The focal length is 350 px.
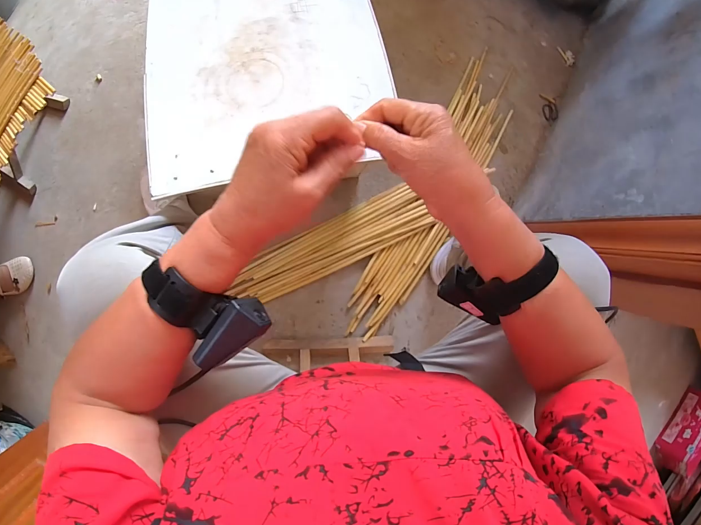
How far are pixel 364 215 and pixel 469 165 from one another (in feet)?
1.667

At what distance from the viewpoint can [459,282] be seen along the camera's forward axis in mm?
305

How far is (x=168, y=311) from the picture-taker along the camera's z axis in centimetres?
22.1

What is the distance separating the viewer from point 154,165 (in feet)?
1.510

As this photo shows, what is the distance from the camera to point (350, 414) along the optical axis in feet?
0.766

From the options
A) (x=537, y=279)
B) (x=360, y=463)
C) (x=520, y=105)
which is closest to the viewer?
(x=360, y=463)

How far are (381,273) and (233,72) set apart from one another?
19.40 inches

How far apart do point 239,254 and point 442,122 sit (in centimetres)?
17.2

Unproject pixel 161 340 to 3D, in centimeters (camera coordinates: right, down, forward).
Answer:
(-14.0, 6.1, 22.7)

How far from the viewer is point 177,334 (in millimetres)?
234

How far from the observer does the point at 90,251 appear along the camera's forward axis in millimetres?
267

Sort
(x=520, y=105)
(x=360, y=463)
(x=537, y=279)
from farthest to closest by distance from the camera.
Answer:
(x=520, y=105), (x=537, y=279), (x=360, y=463)

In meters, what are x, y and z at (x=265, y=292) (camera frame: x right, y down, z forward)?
(-0.184, 0.066, 0.730)

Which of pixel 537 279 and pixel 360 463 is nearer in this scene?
pixel 360 463

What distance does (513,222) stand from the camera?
0.239 metres

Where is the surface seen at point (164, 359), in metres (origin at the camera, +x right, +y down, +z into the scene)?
(-0.144, 0.079, 0.235)

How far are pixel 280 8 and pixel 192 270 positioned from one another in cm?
50.4

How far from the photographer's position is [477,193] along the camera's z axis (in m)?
0.229

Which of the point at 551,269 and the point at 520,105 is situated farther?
the point at 520,105

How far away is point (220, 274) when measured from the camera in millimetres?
232

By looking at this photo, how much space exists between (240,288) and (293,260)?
13.5cm

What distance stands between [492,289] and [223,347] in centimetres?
21.8
